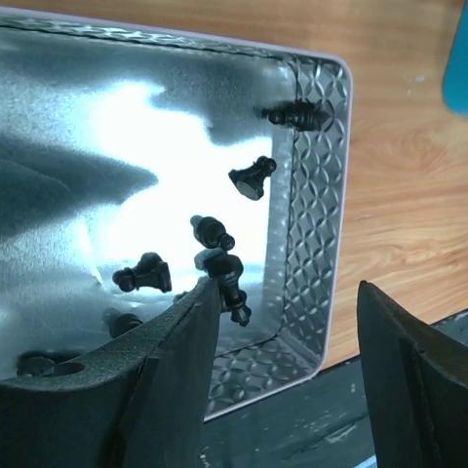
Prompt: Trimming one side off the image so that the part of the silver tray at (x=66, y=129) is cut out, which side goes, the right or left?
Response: left

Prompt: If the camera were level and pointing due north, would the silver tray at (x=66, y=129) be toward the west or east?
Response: west

